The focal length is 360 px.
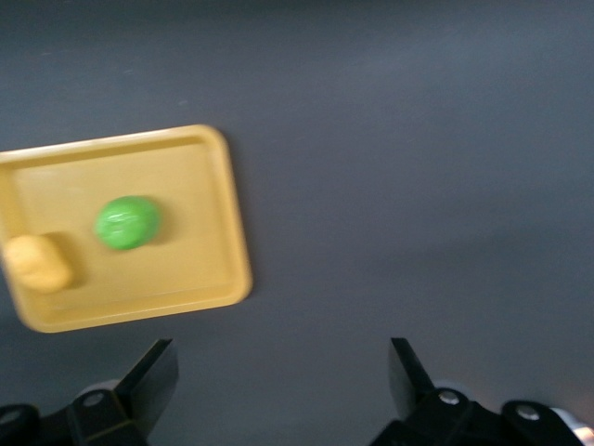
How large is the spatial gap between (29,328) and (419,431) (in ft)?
2.128

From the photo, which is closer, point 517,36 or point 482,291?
point 517,36

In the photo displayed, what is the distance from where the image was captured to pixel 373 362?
606mm

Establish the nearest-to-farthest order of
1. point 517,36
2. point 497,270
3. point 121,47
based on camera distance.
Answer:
1. point 121,47
2. point 517,36
3. point 497,270

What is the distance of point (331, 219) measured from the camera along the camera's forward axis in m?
0.549

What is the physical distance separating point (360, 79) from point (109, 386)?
0.614 meters

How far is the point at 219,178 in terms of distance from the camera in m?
0.506

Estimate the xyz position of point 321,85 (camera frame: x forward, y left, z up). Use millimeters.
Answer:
(508, -31, 196)

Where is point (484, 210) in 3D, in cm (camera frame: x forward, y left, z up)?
(56.6, -29.4, 2.2)

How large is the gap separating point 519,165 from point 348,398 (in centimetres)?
47.2

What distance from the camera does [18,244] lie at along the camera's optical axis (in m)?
0.478

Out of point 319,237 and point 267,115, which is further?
point 319,237

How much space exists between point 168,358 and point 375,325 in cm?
49.7

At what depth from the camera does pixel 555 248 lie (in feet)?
1.937

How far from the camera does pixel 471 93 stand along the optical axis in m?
0.527

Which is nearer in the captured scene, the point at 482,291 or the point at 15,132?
the point at 15,132

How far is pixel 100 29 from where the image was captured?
471 millimetres

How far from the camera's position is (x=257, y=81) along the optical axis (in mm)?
499

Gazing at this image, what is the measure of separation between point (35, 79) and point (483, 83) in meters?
0.626

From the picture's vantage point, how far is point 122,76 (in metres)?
0.484

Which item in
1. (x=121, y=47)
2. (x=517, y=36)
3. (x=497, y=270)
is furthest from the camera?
(x=497, y=270)

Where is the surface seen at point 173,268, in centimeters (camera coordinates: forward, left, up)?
(54.4, 19.2, -6.6)

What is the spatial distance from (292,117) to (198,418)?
0.513m
